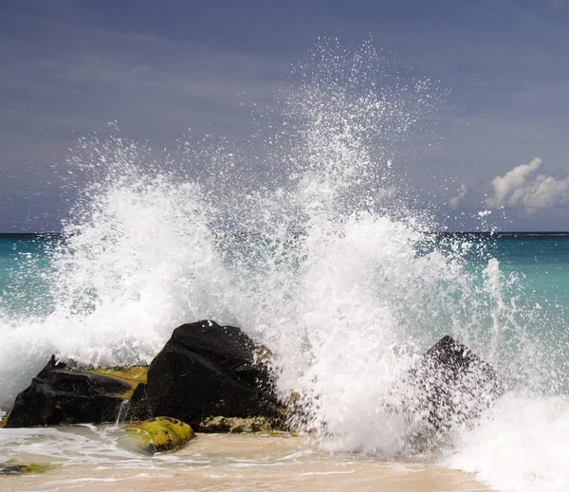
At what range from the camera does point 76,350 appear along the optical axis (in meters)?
7.97

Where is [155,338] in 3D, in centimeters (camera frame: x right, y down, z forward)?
(-167, 120, 839)

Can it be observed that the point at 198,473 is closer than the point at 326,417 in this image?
Yes

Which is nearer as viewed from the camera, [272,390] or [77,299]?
[272,390]

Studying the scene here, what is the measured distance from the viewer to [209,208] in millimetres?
10031

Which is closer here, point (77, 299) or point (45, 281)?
point (77, 299)

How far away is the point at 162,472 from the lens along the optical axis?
459 cm

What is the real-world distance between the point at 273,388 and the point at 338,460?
133 centimetres

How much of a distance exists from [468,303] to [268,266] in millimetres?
7459

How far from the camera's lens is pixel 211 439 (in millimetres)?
5758

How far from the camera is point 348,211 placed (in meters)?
7.90

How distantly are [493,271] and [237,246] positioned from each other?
4391 mm

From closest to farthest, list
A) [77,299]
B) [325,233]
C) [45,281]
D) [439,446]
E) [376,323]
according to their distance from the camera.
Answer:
[439,446], [376,323], [325,233], [77,299], [45,281]

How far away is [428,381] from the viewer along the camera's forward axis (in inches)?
231

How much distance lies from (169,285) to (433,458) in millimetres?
4749

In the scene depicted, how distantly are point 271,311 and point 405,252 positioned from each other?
5.70 feet

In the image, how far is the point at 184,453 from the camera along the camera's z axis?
17.3 feet

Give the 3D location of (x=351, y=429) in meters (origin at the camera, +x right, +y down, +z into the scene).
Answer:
(0.57, 1.57, 5.55)

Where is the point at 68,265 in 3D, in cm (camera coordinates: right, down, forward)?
(-338, 31, 1020)

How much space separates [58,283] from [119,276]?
1803mm

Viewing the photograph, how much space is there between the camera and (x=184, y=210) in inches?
389

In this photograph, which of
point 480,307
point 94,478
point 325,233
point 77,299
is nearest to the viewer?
point 94,478

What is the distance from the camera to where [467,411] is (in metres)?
5.66
